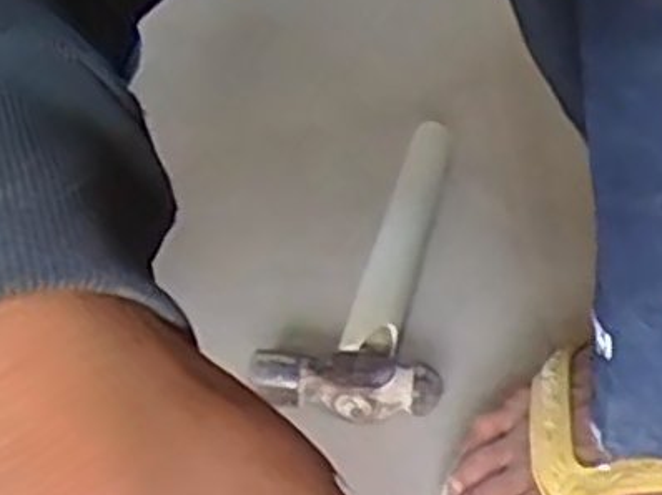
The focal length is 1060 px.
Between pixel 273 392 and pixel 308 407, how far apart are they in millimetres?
18

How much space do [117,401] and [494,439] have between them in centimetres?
34.1

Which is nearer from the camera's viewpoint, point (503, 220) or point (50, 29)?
point (50, 29)

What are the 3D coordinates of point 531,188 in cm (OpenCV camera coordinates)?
(12.5, -3.7, 66.3)

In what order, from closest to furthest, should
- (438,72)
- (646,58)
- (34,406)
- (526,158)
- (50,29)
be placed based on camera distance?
(34,406) → (50,29) → (646,58) → (526,158) → (438,72)

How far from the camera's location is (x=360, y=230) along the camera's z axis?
0.85 meters

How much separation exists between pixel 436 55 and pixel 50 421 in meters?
0.86

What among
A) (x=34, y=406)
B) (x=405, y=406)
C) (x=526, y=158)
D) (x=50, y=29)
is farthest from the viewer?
(x=526, y=158)

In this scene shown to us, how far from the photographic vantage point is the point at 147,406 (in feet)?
0.42

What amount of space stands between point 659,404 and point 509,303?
250mm

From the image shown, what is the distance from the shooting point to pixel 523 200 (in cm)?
65.6

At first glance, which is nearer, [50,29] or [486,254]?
[50,29]

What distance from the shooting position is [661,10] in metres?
0.21

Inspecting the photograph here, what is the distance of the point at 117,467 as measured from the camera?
0.12 metres

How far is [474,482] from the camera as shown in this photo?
1.418 ft

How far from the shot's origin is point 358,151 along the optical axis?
33.54 inches

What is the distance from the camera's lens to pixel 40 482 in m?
0.12

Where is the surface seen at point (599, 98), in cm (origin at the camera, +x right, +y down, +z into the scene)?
(5.9, -3.3, 23.4)

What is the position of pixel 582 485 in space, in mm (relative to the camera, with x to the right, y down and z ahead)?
(98, 93, 407)

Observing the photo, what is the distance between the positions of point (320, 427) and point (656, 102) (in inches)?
12.13

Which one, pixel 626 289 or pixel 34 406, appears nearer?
pixel 34 406

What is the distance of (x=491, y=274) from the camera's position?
0.60 metres

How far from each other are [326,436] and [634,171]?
0.29 meters
